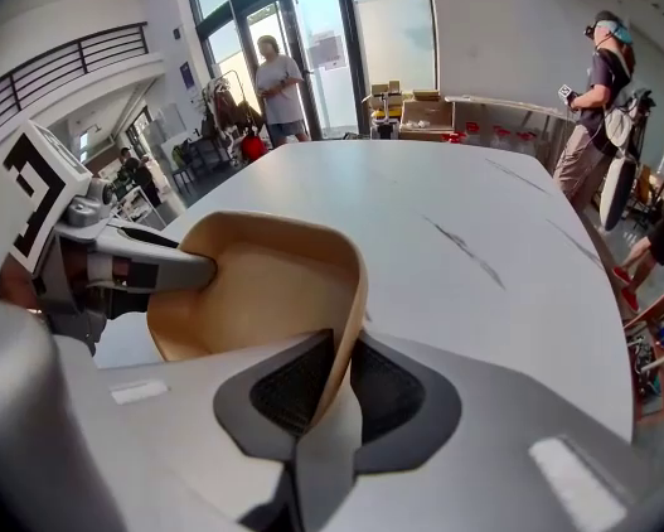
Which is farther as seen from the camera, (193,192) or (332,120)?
(193,192)

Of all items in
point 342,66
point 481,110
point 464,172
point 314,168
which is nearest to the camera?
point 464,172

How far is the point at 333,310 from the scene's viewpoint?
0.115 meters

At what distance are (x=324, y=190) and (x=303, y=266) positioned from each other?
0.187 m

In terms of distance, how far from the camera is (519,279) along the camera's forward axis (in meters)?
0.121

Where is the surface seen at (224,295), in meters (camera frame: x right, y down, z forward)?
(-0.081, 0.024, 0.136)

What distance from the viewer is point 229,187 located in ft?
1.266

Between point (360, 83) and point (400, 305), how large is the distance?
2.668 meters

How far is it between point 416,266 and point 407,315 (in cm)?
4.7

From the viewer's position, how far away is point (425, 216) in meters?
0.194

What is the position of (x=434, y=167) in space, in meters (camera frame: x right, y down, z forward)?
(0.167, -0.159, 0.259)

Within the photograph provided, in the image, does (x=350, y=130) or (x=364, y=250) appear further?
(x=350, y=130)

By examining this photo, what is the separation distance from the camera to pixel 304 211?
0.251m

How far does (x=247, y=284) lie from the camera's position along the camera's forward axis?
5.32 inches

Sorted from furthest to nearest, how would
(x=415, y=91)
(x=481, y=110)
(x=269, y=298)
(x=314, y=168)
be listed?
(x=415, y=91) > (x=481, y=110) > (x=314, y=168) > (x=269, y=298)

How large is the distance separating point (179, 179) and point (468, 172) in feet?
15.417

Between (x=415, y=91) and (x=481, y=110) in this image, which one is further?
(x=415, y=91)

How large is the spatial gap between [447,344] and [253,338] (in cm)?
13.2

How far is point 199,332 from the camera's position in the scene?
5.23 inches

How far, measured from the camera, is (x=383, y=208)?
0.714 feet

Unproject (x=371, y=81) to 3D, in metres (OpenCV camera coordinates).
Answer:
(0.438, -2.178, 1.617)

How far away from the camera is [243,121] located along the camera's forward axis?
2.217 metres

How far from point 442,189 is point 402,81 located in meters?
2.455
